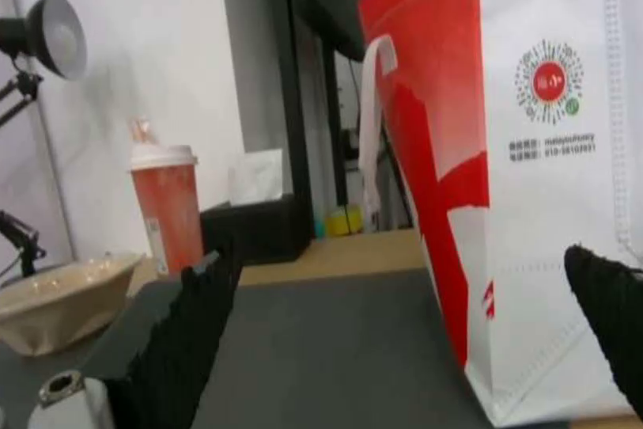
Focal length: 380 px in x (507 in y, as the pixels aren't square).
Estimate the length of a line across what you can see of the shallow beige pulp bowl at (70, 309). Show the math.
Physical size ≈ 12.0 cm
Opposite edges: (56, 267), (80, 340)
Size in pixels = sqrt((80 - 56)^2 + (340 - 267)^2) = 77 px
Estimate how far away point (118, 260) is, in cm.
63.6
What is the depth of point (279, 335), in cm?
49.6
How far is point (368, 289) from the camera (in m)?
0.61
